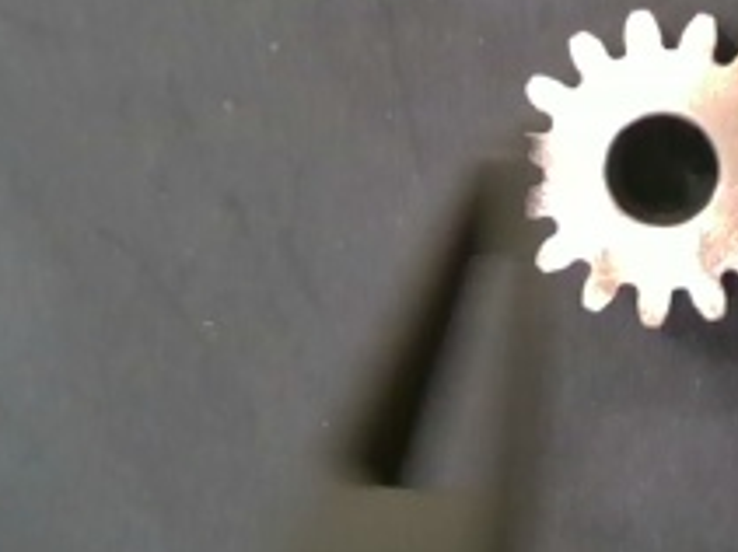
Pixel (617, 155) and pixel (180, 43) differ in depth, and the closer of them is pixel (617, 155).
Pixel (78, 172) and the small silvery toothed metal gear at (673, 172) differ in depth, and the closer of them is the small silvery toothed metal gear at (673, 172).
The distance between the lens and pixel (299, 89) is eighteen centimetres.
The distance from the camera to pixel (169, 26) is nineteen centimetres.
